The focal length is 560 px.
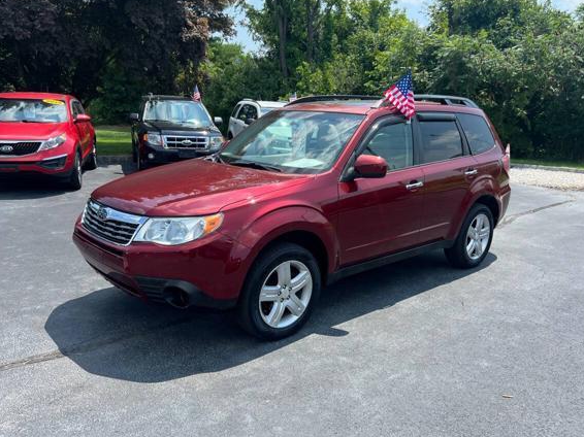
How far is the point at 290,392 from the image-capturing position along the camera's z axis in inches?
139

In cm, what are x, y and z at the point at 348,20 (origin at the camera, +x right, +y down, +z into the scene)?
(319, -1126, 3193)

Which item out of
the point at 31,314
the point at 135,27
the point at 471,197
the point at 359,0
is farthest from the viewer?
the point at 359,0

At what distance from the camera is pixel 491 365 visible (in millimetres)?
4003

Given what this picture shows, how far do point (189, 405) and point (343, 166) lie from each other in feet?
7.48

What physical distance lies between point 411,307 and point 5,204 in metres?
6.87

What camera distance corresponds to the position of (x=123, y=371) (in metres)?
3.74

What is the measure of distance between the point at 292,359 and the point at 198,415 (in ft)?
3.08

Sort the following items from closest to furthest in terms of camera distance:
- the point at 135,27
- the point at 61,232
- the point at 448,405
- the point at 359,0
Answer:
the point at 448,405
the point at 61,232
the point at 135,27
the point at 359,0

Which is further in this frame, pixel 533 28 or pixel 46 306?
pixel 533 28

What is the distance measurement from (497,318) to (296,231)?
6.62ft

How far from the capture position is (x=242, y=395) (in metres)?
3.49

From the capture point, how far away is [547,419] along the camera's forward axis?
10.9 feet

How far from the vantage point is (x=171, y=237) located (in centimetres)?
383

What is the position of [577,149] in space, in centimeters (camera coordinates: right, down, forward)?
(1011, -243, 1984)

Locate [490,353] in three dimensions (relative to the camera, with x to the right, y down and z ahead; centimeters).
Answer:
(149, 101, 420)

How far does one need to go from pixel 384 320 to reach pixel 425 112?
85.8 inches

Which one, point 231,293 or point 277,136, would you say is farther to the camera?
point 277,136

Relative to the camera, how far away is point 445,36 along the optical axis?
67.4ft

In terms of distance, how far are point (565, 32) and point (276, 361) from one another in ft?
64.5

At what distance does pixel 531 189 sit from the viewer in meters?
13.0

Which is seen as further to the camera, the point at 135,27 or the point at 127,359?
the point at 135,27

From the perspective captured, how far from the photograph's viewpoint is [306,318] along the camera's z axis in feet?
14.7
